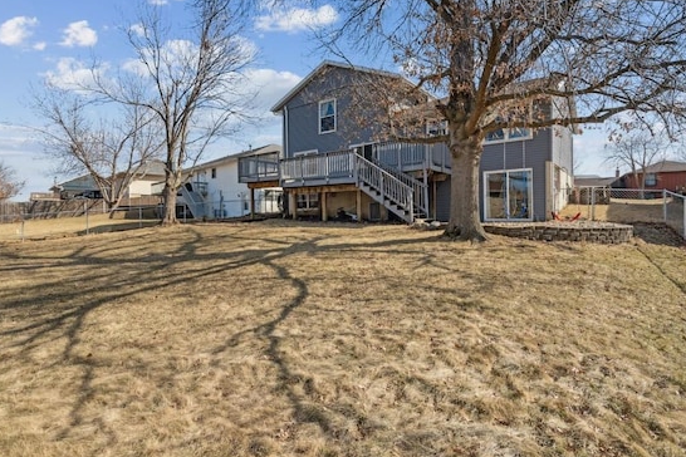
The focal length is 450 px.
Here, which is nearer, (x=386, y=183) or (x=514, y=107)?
(x=514, y=107)

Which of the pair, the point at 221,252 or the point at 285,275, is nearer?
the point at 285,275

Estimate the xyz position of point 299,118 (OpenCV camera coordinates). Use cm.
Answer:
(-212, -537, 2186)

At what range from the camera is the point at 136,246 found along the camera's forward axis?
12609 millimetres

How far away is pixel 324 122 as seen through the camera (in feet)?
68.2

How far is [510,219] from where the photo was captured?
16.5 m

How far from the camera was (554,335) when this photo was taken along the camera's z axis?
16.7ft

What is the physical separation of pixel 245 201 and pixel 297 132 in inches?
346

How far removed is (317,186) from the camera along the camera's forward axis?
17.6m

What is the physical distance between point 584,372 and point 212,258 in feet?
25.3

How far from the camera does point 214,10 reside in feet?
33.4

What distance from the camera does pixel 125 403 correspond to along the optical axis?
422cm

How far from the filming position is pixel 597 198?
24096mm

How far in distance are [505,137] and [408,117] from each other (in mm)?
7185

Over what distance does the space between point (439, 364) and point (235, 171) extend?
2979 centimetres

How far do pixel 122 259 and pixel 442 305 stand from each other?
321 inches

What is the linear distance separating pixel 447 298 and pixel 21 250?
13915 mm

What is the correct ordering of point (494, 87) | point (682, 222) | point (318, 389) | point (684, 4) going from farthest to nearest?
point (682, 222), point (494, 87), point (684, 4), point (318, 389)

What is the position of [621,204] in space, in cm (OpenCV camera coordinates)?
(1319, -117, 2134)

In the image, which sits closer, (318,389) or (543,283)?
(318,389)

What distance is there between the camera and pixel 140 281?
8469mm

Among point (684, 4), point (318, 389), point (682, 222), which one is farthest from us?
point (682, 222)

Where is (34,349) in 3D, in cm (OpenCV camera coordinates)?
(-390, 153, 577)
